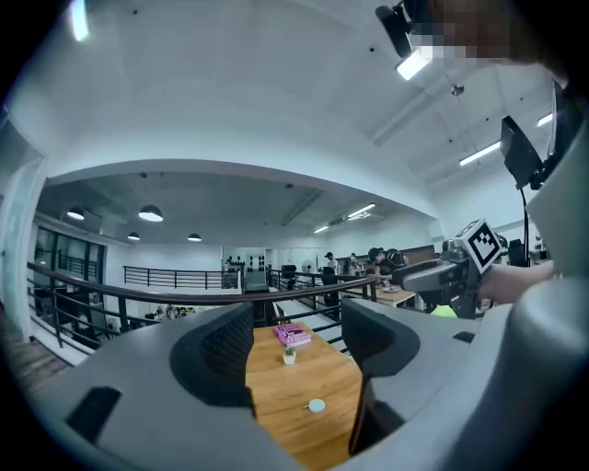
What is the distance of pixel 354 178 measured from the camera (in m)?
1.731

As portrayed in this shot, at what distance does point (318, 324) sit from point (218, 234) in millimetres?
5415

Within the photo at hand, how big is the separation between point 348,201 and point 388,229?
6.711 feet

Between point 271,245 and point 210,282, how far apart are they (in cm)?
346.0

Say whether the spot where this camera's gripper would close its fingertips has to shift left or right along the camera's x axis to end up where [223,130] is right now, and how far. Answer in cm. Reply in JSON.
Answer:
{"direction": "left", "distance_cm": 76.6}

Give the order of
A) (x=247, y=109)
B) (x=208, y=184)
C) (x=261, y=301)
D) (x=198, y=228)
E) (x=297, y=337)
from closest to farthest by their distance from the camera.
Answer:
(x=297, y=337), (x=261, y=301), (x=247, y=109), (x=208, y=184), (x=198, y=228)

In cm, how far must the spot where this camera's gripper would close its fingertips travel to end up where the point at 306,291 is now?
119.7

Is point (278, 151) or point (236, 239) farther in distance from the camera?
point (236, 239)

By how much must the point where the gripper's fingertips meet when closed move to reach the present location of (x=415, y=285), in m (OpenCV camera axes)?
(0.179, 0.026, 0.062)

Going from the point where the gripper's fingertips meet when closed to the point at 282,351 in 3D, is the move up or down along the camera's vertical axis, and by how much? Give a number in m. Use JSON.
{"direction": "down", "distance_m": 0.571}

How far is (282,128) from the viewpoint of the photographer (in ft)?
4.772

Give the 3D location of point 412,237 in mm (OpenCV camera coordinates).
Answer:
(4197, 100, 4167)

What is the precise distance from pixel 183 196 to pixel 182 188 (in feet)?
1.693

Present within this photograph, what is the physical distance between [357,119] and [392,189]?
1458 mm

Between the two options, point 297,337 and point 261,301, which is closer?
point 297,337

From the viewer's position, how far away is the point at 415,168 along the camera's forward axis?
2892mm

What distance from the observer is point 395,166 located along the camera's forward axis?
2480 millimetres

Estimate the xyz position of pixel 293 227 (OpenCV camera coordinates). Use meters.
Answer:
(-0.141, -0.353, 6.632)

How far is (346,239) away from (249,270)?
18.558 ft

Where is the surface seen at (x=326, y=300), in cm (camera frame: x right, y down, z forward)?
(63.3, 137.5, 273.7)

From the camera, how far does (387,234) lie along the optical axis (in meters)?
4.980

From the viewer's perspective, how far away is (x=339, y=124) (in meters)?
1.967

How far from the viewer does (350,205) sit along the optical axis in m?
5.316

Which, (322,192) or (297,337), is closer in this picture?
(297,337)

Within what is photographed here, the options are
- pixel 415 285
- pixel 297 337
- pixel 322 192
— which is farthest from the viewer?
pixel 322 192

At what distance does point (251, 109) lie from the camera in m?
1.340

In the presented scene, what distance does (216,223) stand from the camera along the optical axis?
226.81 inches
